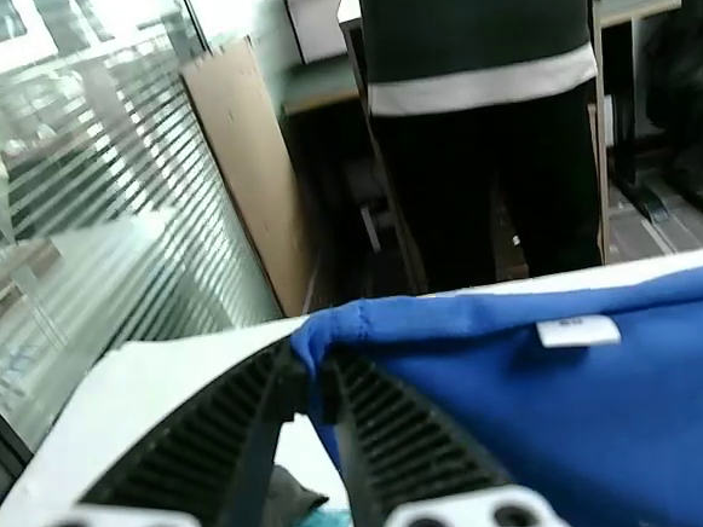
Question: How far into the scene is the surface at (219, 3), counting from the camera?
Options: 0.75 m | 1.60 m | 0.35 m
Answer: 1.60 m

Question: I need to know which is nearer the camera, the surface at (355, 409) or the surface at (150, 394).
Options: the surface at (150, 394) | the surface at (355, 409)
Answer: the surface at (355, 409)

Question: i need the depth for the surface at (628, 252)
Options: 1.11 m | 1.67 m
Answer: 1.67 m

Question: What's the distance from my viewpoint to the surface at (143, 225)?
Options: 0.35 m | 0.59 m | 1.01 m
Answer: 1.01 m

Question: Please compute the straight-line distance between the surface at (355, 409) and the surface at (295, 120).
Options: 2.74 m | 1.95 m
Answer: 1.95 m

